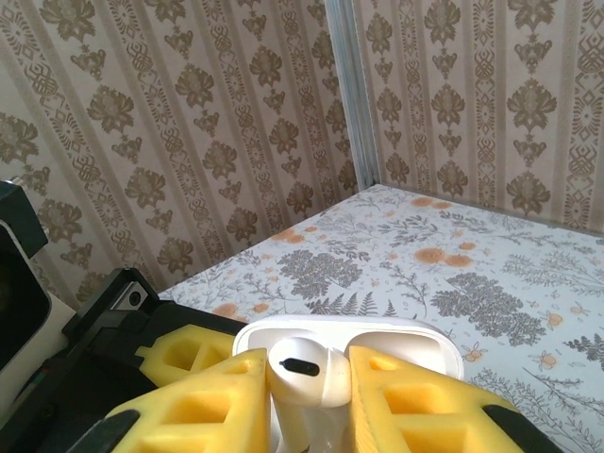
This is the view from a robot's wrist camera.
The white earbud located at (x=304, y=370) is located 12 mm from the end effector's fingertips.
